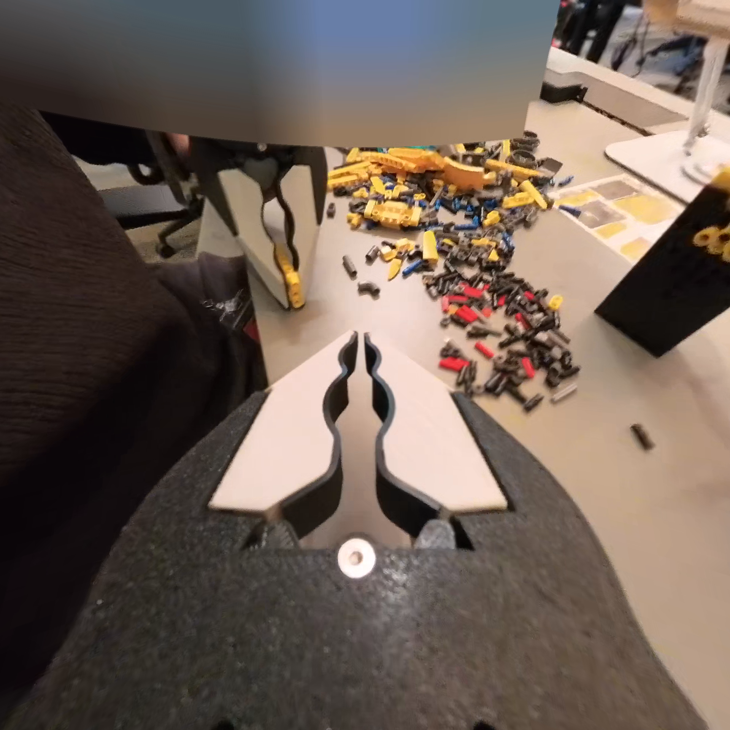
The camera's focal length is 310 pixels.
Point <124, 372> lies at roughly 19.6 centimetres from the camera.
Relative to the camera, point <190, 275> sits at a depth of 33.0 centimetres.
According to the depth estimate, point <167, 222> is 151.5 centimetres from the camera.
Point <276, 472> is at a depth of 7.1 centimetres.
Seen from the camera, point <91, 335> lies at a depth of 17.9 centimetres.
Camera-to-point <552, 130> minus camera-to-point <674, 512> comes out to 28.0 centimetres.
